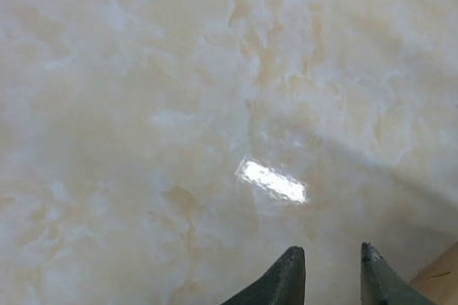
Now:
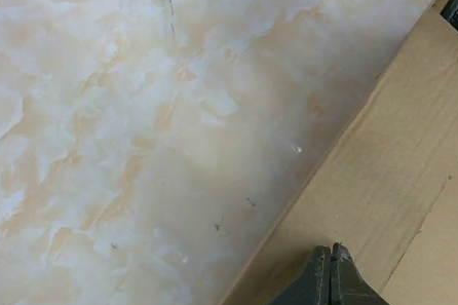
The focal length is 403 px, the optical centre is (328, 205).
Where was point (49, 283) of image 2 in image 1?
out of view
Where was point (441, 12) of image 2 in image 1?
moved
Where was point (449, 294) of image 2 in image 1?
out of view
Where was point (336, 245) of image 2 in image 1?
moved
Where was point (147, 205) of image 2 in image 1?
out of view
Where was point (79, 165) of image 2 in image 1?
out of view
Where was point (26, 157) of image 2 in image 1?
out of view
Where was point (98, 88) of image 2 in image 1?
out of view
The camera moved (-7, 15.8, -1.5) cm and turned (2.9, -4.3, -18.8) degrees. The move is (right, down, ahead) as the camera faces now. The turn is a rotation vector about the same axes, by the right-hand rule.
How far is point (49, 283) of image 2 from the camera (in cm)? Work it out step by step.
Match in image 1: out of view, so can't triangulate
Depth by eye ~ 20.1 cm
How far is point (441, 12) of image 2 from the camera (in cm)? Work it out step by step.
Match in image 1: it moved, so can't triangulate
Depth by eye ~ 18.3 cm
